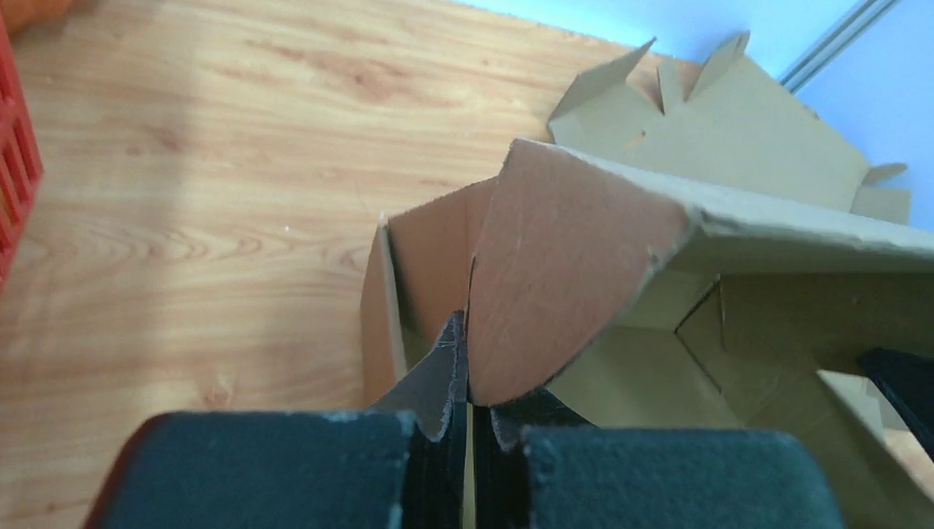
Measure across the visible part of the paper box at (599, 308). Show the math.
Actual size ≈ 25.7 cm
Edge pixels: (372, 254), (857, 371)
Apparent size = √((857 - 372)² + (371 - 254)²) = 499 px
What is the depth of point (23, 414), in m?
0.208
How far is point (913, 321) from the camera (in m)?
0.217
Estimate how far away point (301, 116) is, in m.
0.355
